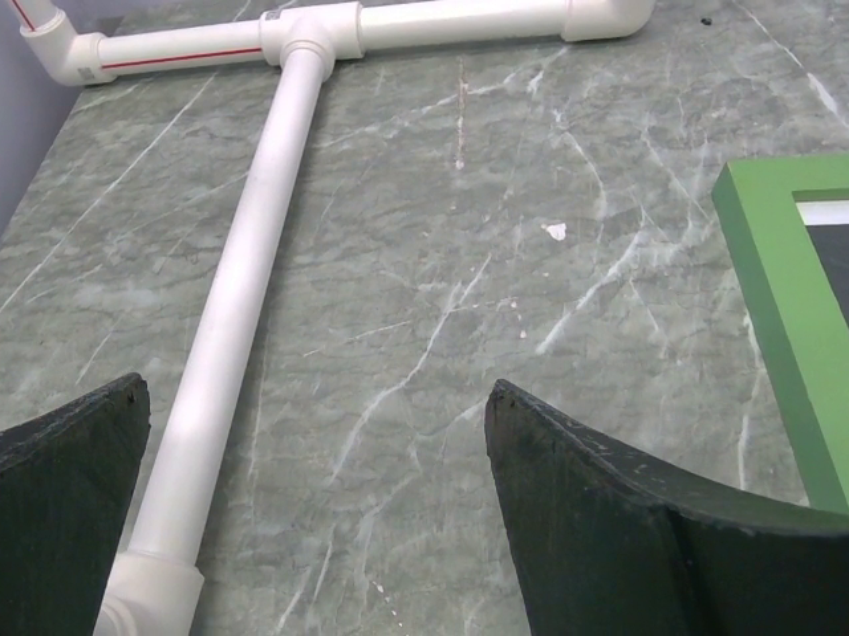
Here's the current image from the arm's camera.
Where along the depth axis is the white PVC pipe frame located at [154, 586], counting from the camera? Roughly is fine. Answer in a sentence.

The distance from the camera to the white PVC pipe frame located at [154, 586] is 7 inches.

